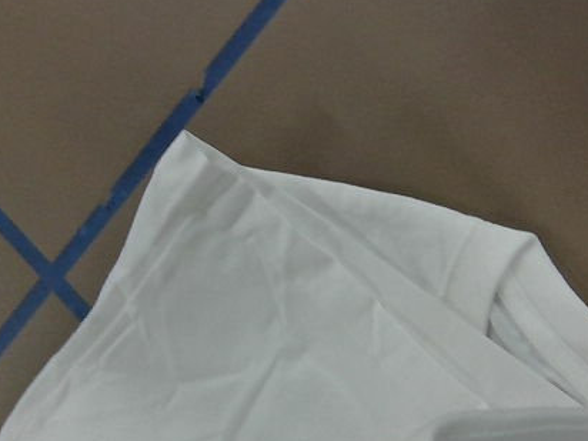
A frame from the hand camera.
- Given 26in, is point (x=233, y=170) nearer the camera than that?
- yes
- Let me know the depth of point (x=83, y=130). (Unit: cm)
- around 34.7cm
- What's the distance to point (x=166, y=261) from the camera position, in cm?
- around 33.6cm
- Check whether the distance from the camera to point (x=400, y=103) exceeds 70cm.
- no
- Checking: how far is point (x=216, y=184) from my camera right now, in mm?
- around 322mm
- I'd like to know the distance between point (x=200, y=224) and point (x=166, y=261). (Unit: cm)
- around 2.7cm
